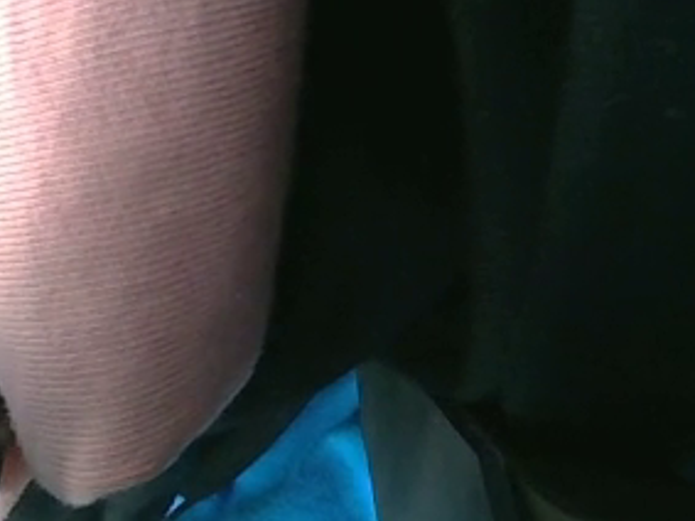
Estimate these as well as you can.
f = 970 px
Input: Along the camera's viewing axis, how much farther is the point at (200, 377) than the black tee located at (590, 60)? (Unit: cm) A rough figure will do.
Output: Something like 2 cm.
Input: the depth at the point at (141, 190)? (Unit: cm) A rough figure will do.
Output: Depth: 9 cm.
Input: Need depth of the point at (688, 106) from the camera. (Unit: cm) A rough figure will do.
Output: Around 8 cm.
